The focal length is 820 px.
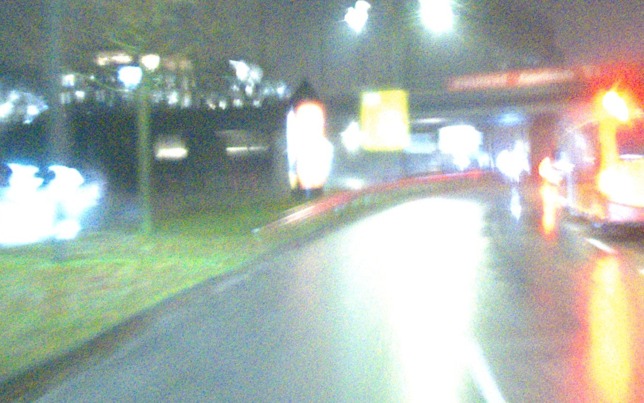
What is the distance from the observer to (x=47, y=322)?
25.5 ft

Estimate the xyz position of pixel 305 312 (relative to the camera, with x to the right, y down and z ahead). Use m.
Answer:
(-0.17, 1.13, 8.87)

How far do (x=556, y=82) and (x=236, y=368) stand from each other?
54.8 meters

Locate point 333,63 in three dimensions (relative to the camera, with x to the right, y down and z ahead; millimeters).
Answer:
(639, -7323, 45683)

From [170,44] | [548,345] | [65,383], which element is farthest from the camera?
[170,44]

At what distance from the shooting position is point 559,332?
7758mm

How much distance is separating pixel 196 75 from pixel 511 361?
1121 cm

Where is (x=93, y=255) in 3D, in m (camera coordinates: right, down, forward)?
(-3.86, 0.86, 14.32)

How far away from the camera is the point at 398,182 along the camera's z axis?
45.9 metres

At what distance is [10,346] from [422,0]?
133 feet

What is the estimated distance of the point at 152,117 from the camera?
17.7 metres

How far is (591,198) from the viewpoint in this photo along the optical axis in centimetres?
2176

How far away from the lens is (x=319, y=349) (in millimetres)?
7049

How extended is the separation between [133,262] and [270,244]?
3331 mm

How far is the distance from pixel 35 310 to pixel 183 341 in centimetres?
186

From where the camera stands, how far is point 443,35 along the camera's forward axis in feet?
147

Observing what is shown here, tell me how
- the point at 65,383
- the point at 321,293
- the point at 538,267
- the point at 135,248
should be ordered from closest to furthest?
1. the point at 65,383
2. the point at 321,293
3. the point at 538,267
4. the point at 135,248

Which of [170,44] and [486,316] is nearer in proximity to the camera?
[486,316]

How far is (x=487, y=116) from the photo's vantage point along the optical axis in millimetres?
58218

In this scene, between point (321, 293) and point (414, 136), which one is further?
point (414, 136)

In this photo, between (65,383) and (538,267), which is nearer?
(65,383)

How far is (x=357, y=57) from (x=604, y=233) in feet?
95.0

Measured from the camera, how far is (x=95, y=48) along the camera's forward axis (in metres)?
17.4
